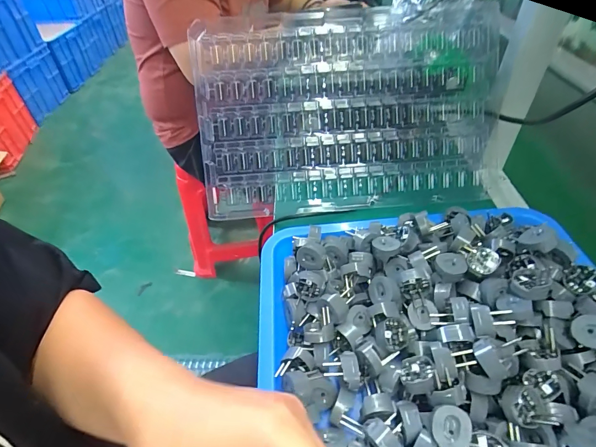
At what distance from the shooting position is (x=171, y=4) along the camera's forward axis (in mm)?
642

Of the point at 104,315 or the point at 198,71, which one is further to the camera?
the point at 198,71

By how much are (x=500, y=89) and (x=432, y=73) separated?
0.299 ft

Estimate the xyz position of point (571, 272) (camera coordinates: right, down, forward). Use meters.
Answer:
(0.248, 0.044, 0.307)

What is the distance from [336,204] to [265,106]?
6.10 inches

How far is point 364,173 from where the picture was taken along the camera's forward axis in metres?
0.445

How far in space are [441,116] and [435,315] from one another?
271 mm

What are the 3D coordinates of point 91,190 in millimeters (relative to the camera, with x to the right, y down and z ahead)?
(-1022, -162, 1745)

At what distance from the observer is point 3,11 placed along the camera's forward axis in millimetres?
2081

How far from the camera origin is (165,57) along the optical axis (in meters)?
0.778

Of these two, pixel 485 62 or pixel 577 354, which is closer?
pixel 577 354

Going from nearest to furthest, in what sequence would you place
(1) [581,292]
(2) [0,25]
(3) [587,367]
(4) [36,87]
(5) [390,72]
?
(3) [587,367] < (1) [581,292] < (5) [390,72] < (2) [0,25] < (4) [36,87]

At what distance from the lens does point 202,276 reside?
1328mm

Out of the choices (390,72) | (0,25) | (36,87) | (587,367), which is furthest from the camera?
(36,87)

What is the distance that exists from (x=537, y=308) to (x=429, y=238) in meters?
0.113

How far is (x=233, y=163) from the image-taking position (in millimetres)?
458

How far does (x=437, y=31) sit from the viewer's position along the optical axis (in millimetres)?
435

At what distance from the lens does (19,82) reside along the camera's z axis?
2.189 meters

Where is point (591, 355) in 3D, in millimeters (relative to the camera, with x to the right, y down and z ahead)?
(230, 104, 265)

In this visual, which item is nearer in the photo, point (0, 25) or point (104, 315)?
point (104, 315)

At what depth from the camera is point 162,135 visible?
3.168 feet

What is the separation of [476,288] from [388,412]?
0.131 metres

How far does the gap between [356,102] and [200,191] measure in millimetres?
748
